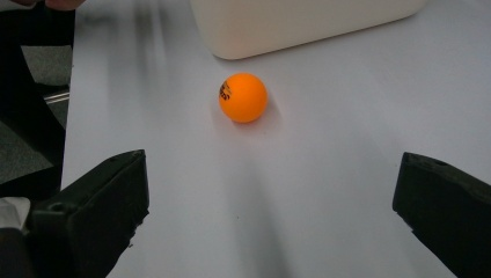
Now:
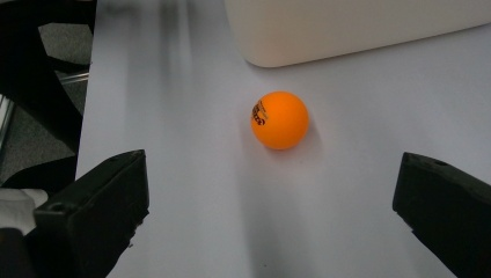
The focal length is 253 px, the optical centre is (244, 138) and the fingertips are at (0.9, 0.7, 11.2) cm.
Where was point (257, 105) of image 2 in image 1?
[223, 85]
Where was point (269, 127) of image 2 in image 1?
[233, 101]
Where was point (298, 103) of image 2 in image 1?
[258, 82]
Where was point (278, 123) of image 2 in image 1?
[241, 96]
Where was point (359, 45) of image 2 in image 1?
[306, 36]
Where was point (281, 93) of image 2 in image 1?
[243, 74]
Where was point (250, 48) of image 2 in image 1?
[215, 41]
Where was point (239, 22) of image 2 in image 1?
[203, 19]
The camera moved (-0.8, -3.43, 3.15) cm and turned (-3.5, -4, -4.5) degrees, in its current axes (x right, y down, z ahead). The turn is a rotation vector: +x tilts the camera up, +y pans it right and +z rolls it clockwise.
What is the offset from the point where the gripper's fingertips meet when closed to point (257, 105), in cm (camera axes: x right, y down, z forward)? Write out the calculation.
In image 1: (223, 85)
Lens distortion: small
Without the rotation = (223, 85) rotated by (3.5, 4, 4.5) degrees = (245, 68)
Shift in y = 68 - 105 = -37 px
Pixels from centre = 68 - 138 = -70 px
Depth = (focal length · move down - pixels from centre · move ahead) / shift = (253 · (-3.43) - (-70) · 3.15) / (-37) = (-867.79 - (-220.5)) / (-37) = -647.29 / (-37) = 17.5 cm
Right of the camera = (x - centre x) · depth / focal length = (257 - 244) · 17.5 / 253 = 0.9 cm
Down from the camera = (y - centre y) · depth / focal length = (105 - 138) · 17.5 / 253 = -2.3 cm
From the fingertips = (right, down, depth) - fingertips = (0.9, -2.3, 17.5) - (0.9, 0.7, 11.2) = (0.0, -3.0, 6.3) cm
If I closed now, would that point be between the fingertips? no
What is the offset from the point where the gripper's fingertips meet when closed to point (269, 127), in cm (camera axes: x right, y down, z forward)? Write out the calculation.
In image 1: (233, 101)
Lens distortion: small
Without the rotation = (233, 101) rotated by (3.5, 4, 4.5) degrees = (254, 85)
Shift in y = 85 - 127 = -42 px
Pixels from centre = 85 - 138 = -53 px
Depth = (focal length · move down - pixels from centre · move ahead) / shift = (253 · (-3.43) - (-53) · 3.15) / (-42) = (-867.79 - (-166.95)) / (-42) = -700.84 / (-42) = 16.7 cm
Right of the camera = (x - centre x) · depth / focal length = (269 - 244) · 16.7 / 253 = 1.7 cm
Down from the camera = (y - centre y) · depth / focal length = (127 - 138) · 16.7 / 253 = -0.7 cm
From the fingertips = (right, down, depth) - fingertips = (1.7, -0.7, 16.7) - (0.9, 0.7, 11.2) = (0.8, -1.4, 5.5) cm
If I closed now, would that point be between the fingertips? no
